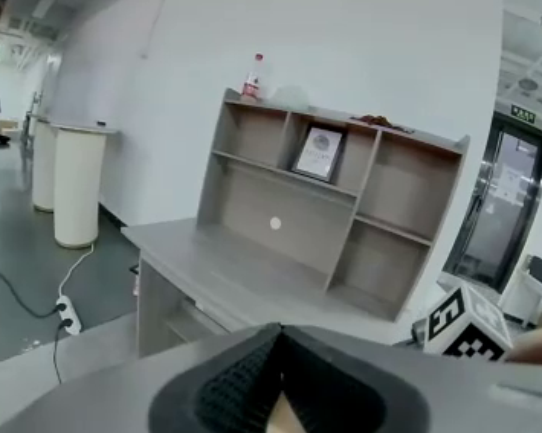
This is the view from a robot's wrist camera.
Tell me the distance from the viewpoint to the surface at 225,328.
100.5 centimeters

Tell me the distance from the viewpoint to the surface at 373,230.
78.9 centimeters

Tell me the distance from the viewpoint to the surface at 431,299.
125.5 centimeters

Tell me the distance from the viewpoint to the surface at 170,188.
127.0 centimeters

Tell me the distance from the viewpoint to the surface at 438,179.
66.1 centimeters

